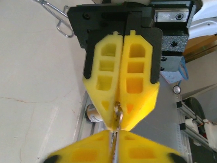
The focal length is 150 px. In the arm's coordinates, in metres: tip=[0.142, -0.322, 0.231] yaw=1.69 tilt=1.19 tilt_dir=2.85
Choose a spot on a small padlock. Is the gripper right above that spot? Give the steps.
Small padlock: at (118, 109)
Spot straight below the gripper: (12, 162)
Offset right in the picture ≈ -0.002 m
Offset up in the picture ≈ 0.016 m
Picture right, in the arm's axes = (cos(yaw), sin(yaw)) = (cos(1.69), sin(1.69)) = (-0.119, 0.993)
Picture up, in the arm's axes = (-sin(yaw), cos(yaw)) = (-0.993, -0.119)
Move = offset right · picture right + offset up · picture up = -0.002 · (-0.119, 0.993) + 0.016 · (-0.993, -0.119) = (-0.016, -0.004) m
Target = tip + move = (0.142, -0.322) + (-0.016, -0.004) = (0.126, -0.326) m
Distance to move = √((-0.016)² + (-0.004)²) = 0.016 m
Lined up (within 0.02 m)? 0.016 < 0.02, so yes
